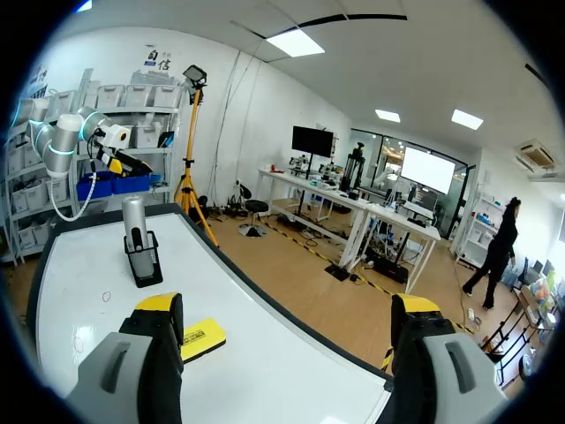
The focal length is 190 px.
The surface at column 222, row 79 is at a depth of 6.7 ft.
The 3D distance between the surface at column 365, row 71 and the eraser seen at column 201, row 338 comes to 11.3 ft.
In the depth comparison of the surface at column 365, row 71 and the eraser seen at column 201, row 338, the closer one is the eraser seen at column 201, row 338.
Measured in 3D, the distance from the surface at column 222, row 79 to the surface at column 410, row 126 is 15.2 ft.
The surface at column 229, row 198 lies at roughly 9.6 ft from the camera.
